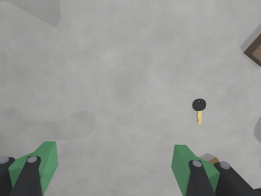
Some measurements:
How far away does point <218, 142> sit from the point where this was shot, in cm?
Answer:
~35.8 centimetres.
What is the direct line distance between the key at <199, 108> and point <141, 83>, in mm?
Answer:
~114 millimetres.
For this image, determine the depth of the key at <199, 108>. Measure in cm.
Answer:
~32.7 centimetres.
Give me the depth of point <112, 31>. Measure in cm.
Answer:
~27.7 centimetres.
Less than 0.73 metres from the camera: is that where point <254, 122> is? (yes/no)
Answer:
Yes.
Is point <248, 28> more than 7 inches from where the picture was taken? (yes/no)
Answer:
Yes.
